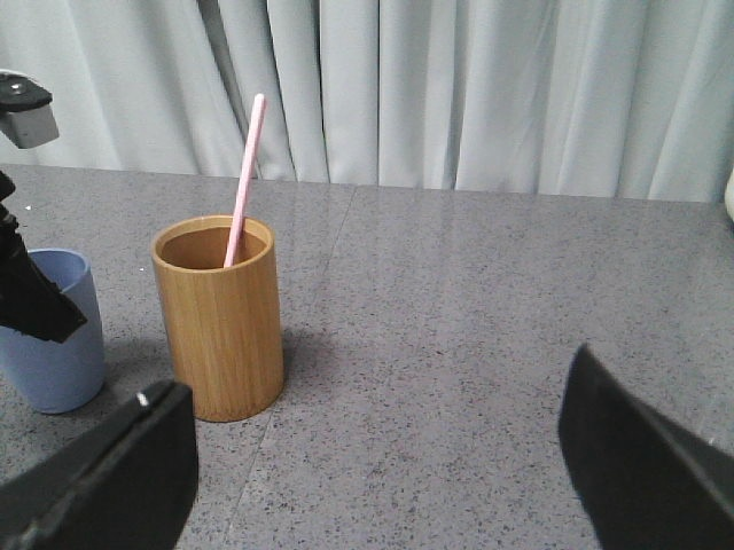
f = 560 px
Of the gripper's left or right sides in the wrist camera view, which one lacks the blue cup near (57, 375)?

right

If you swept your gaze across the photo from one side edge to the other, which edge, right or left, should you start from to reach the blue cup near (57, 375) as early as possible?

left

